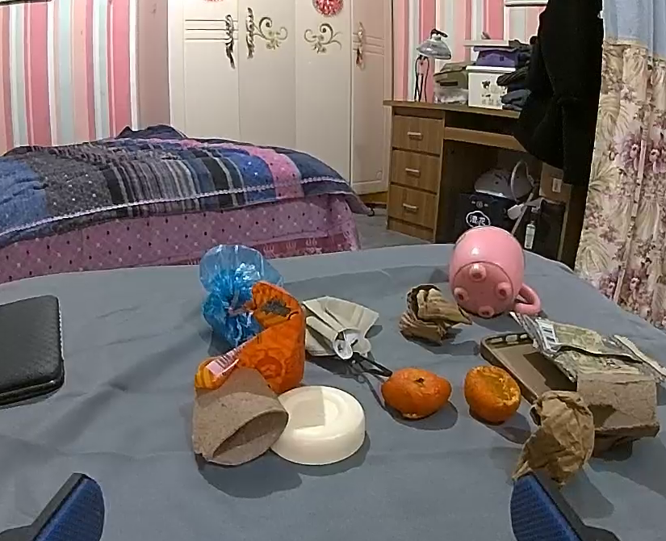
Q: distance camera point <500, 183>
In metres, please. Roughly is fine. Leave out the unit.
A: 2.44
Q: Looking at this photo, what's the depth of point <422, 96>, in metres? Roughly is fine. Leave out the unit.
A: 2.92
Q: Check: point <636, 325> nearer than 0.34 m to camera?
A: nope
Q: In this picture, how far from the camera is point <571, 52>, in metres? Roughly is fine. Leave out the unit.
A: 1.59
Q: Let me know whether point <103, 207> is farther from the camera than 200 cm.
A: nope
